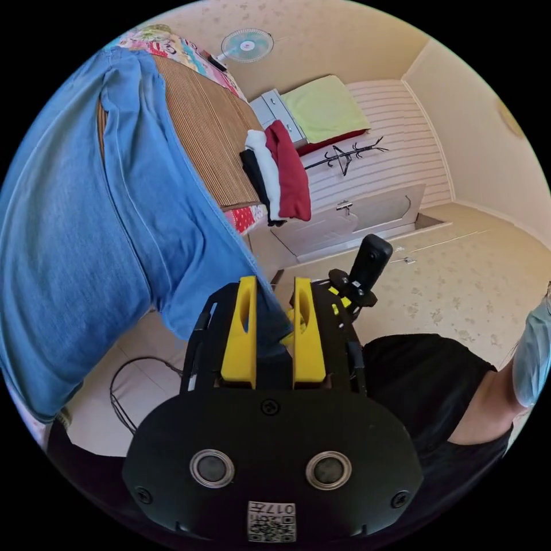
Operator: Work out how far the point at (321, 367) is from the camera's viewpoint.
Robot: ~2.5 inches
Operator: Camera distance of the point at (263, 136)?
Robot: ~19.0 inches
Operator: quick q: the point at (205, 357) under 1 inch from the cam? Answer yes or no.
Robot: No
Operator: Taking 2 inches as the threshold, is the point at (213, 367) beyond it from the camera? Answer yes or no.
Robot: Yes
Operator: Who's closer to the camera, the point at (372, 159) or the point at (253, 216)?
Robot: The point at (253, 216)
Operator: Estimate how far from the lens the point at (232, 372) is.
Robot: ~2.4 inches
